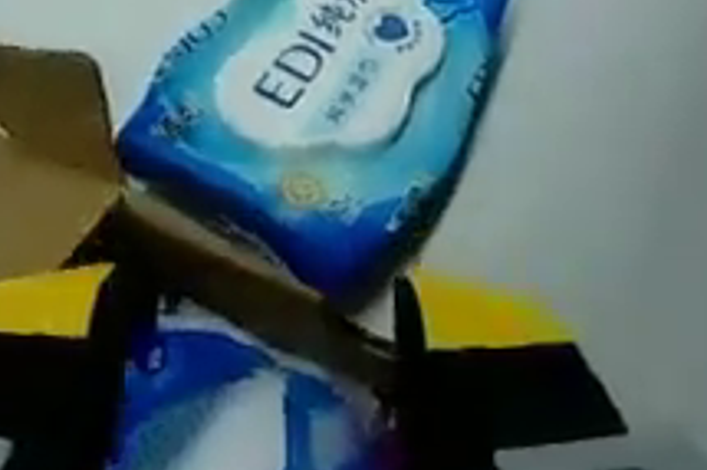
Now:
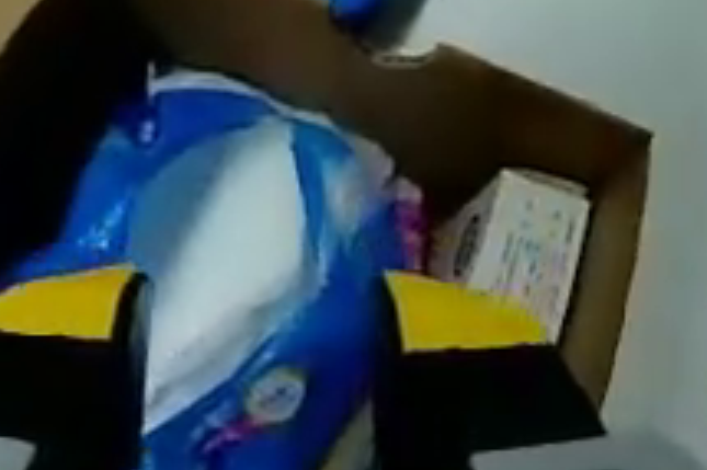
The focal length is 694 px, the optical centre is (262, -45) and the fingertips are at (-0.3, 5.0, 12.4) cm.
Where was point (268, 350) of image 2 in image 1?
out of view
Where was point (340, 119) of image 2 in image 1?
[333, 369]
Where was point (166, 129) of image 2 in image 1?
[170, 364]
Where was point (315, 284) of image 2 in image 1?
out of view
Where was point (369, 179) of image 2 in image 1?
[355, 424]
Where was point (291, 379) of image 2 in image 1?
out of view
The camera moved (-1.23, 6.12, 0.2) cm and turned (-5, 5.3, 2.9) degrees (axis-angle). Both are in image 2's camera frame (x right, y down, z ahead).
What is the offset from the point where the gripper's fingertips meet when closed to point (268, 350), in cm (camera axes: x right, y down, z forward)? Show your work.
Same point in image 1: out of view, so can't triangulate
Depth by eye ≈ 14.2 cm
Right of the camera ≈ 0.1 cm
Down from the camera ≈ 9.1 cm
From the fingertips = (right, down, depth) - fingertips = (0.1, 9.1, 14.2) - (-0.3, 5.0, 12.4) = (0.4, 4.1, 1.8) cm
Would closing now pinch that exact spot? no
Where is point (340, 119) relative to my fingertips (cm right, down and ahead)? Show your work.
Same point in image 1: (333, 369)
Lens distortion: too large to triangulate
Depth by eye ≈ 19.0 cm
Right of the camera = (x - centre x) × depth / focal length = (340 - 262) × 19.0 / 694 = 2.1 cm
Down from the camera = (y - centre y) × depth / focal length = (119 - (-45)) × 19.0 / 694 = 4.5 cm
From the fingertips = (right, down, depth) - fingertips = (2.1, 4.5, 19.0) - (-0.3, 5.0, 12.4) = (2.4, -0.5, 6.6) cm
Would closing now pinch that exact spot? no
